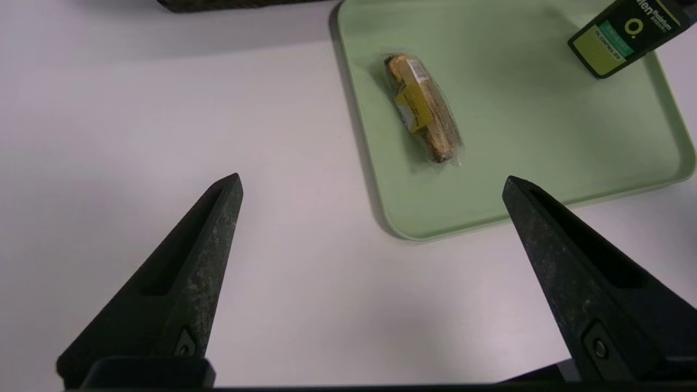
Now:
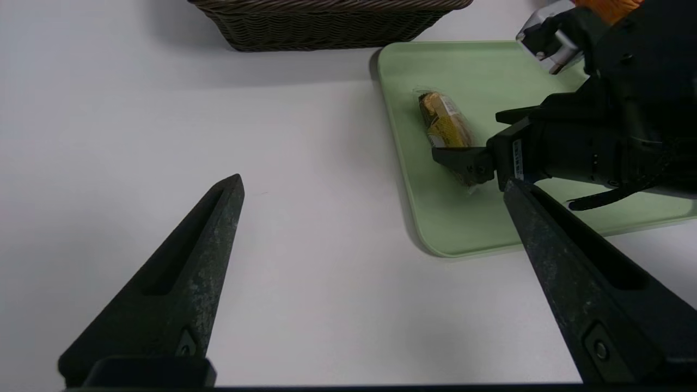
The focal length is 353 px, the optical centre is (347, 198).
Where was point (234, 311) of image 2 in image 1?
hidden
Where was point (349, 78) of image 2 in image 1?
[307, 39]
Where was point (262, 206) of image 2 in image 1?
hidden
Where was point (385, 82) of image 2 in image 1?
[347, 43]
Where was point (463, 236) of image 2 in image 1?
[432, 216]
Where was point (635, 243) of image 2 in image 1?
[614, 212]
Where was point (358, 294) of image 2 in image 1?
[320, 284]
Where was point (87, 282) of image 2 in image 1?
[22, 290]
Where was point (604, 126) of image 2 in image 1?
moved
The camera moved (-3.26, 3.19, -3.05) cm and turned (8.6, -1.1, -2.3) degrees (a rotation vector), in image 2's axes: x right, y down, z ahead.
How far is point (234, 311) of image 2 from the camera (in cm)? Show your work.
Same point in image 1: hidden, so can't triangulate
Estimated depth ~ 30.9 cm
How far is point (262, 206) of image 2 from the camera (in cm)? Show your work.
Same point in image 1: hidden, so can't triangulate
Estimated depth ~ 34.6 cm
